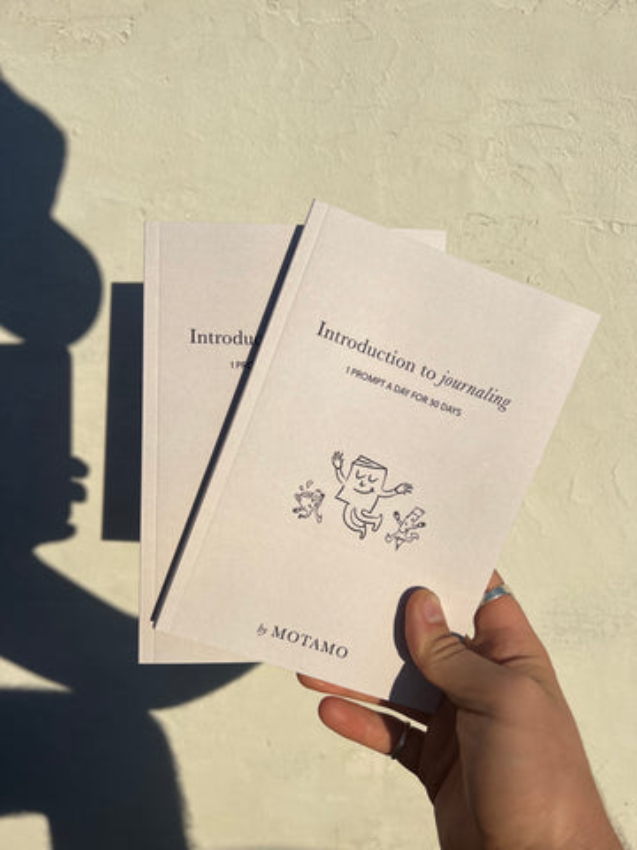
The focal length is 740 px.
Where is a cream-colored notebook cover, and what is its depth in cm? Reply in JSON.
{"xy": [374, 454], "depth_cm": 34.0}
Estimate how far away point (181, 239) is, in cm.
34.5
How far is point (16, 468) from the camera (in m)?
0.434
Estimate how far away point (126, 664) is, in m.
0.449
